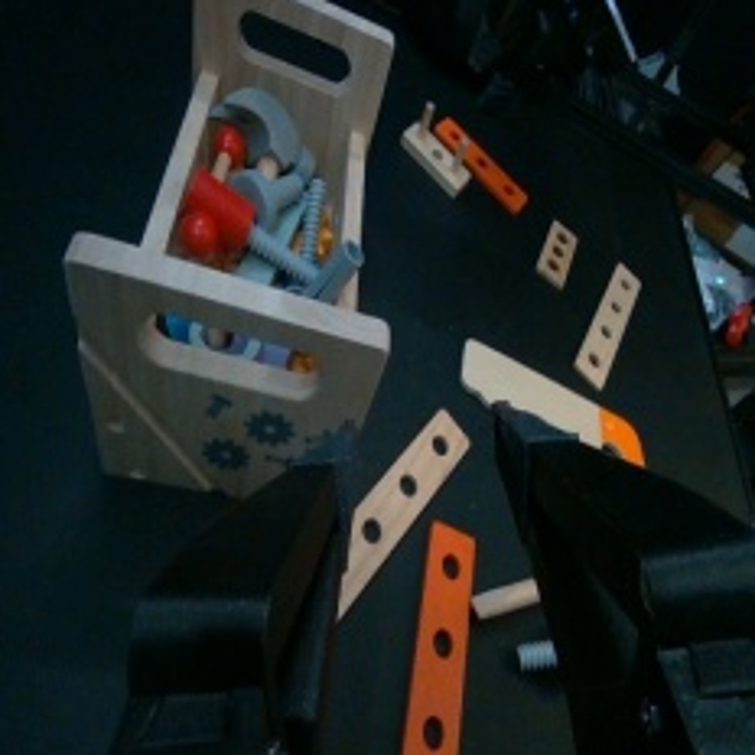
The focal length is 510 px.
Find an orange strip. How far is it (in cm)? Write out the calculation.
Location: (437, 678)
Endpoints: (418, 644), (467, 650)
Span in pixels = √((467 - 418)² + (650 - 644)²) = 49 px
Real span ≈ 3.1 cm
Depth = focal length × real span / span in pixels = 510 × 3.1 / 49 = 32.3 cm
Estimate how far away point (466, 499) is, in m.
0.37
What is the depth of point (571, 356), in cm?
48.0
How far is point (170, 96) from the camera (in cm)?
42.7
